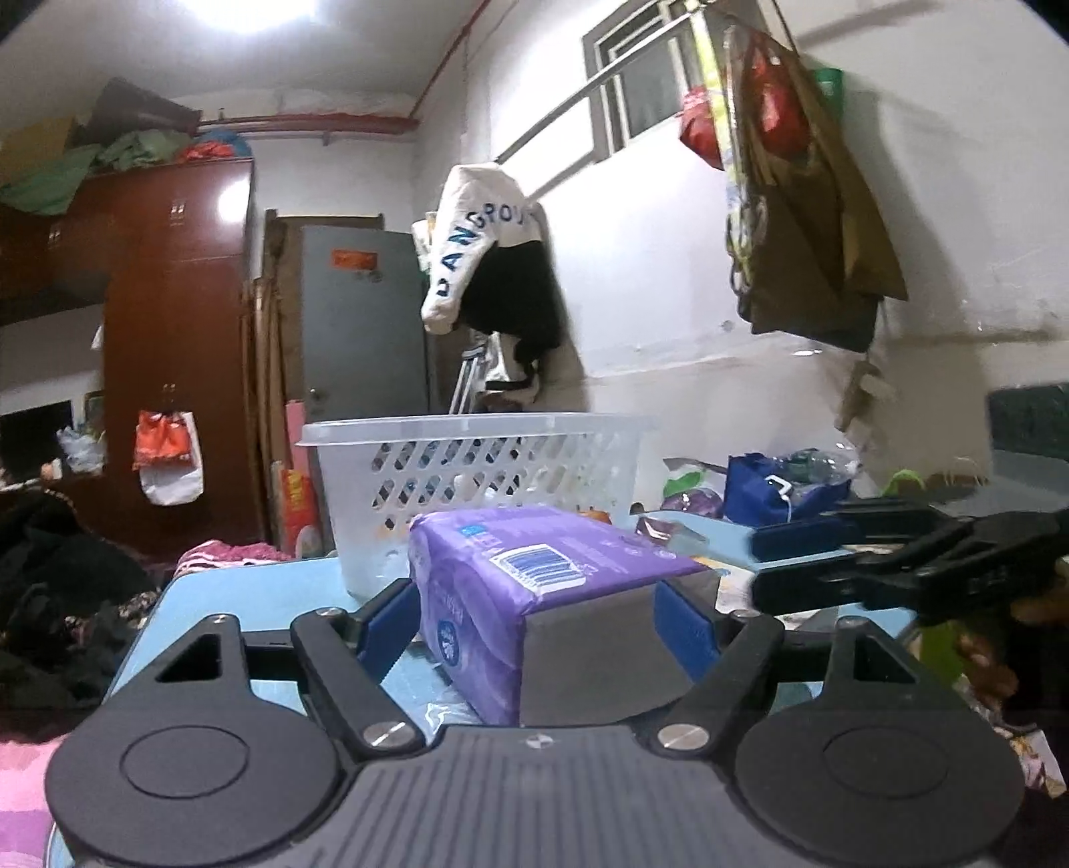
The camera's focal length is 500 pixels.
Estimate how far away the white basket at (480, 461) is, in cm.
38.1
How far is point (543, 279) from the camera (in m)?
1.609
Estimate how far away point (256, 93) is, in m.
2.148
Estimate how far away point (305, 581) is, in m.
0.384
